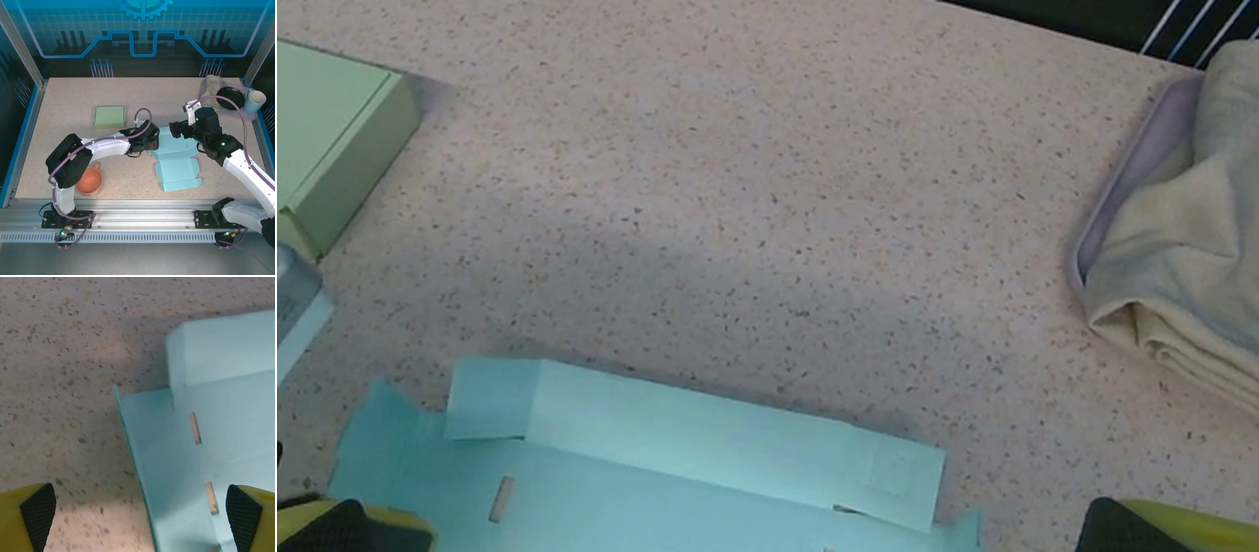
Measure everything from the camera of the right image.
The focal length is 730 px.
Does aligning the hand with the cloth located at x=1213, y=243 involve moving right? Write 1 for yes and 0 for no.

1

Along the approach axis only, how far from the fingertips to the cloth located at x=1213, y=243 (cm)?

26.3 cm

